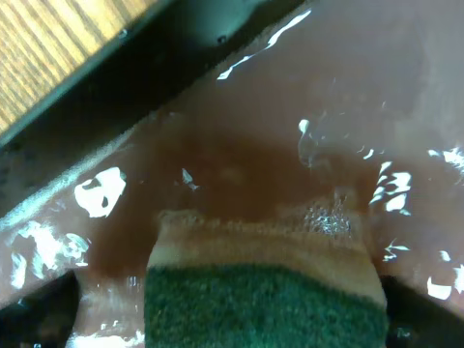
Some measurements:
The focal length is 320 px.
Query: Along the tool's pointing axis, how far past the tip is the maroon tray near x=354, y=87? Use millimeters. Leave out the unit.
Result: 7
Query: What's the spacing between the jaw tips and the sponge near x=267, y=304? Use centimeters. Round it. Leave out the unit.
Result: 3
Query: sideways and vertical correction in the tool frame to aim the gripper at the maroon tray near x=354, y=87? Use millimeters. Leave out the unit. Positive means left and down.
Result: [-31, -58]
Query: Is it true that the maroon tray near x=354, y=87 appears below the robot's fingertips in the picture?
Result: no
